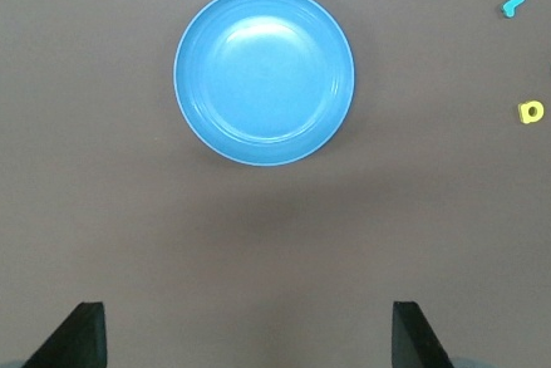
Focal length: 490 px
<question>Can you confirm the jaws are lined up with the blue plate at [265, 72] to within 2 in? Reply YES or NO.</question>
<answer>NO</answer>
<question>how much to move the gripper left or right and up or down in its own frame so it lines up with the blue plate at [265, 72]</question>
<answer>left 0.3 in and up 3.6 in</answer>
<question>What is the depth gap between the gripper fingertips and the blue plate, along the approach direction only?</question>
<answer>15.4 in</answer>
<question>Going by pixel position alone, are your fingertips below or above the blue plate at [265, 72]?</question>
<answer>below</answer>
